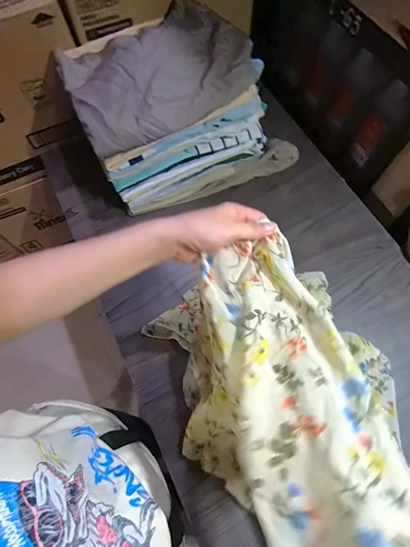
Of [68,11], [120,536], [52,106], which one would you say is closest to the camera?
[120,536]

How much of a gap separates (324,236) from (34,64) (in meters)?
0.670

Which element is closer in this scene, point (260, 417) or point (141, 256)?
point (260, 417)

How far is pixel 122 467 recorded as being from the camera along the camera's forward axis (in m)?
0.340

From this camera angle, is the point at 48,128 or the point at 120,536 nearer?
the point at 120,536

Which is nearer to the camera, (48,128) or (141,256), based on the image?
(141,256)

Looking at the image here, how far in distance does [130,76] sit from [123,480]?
23.11 inches

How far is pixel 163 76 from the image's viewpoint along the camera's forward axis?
565 mm

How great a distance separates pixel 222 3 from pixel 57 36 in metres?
0.340

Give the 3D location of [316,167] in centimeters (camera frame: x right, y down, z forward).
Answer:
(26.2, -24.7, 76.0)

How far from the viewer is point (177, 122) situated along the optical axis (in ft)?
1.871

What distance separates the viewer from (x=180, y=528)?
50.1 cm

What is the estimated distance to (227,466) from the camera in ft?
1.618

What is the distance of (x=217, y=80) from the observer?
22.42 inches

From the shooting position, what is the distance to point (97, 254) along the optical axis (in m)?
0.355

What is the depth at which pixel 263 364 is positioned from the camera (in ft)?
1.034

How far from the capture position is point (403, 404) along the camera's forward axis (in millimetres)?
560

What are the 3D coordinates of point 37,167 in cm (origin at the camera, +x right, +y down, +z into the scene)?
(-42.6, -26.8, 82.7)

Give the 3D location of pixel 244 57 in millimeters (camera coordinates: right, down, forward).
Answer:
(69, -381, 573)

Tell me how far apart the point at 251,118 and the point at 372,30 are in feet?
1.510

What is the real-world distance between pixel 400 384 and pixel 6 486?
1.976 ft

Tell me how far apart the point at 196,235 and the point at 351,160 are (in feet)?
2.688

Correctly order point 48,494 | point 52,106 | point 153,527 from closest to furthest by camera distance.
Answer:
point 48,494 → point 153,527 → point 52,106
